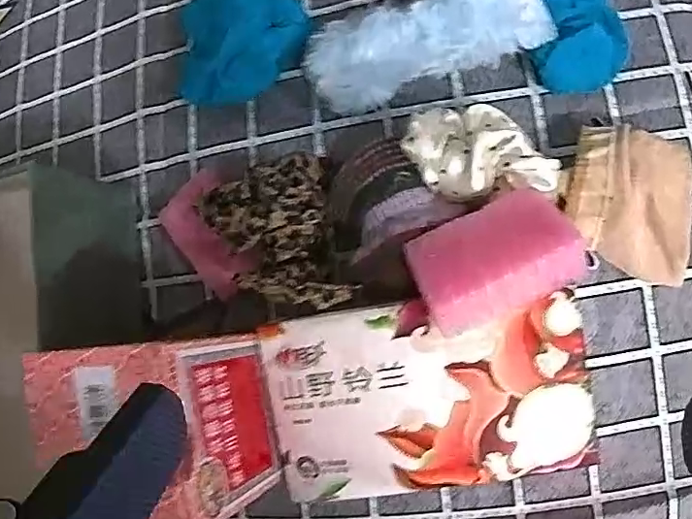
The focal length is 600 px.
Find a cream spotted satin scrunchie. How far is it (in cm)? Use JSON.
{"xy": [474, 152], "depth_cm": 28.2}
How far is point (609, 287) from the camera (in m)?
0.319
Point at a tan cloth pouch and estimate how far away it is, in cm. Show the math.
Position in the image: (634, 199)
Opposite edges: (623, 270), (636, 128)
Size in the image = sqrt((636 - 623)**2 + (270 - 128)**2) = 143 px
Actual size ~ 7.3 cm
Distance = focal length * actual size / size in the image = 600 * 7.3 / 143 = 30.6 cm
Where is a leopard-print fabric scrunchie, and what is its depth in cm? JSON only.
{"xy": [280, 223], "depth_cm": 29.2}
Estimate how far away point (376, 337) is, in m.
0.268
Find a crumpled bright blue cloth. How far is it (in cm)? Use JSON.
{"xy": [240, 39], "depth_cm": 31.9}
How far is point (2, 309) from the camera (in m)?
0.265
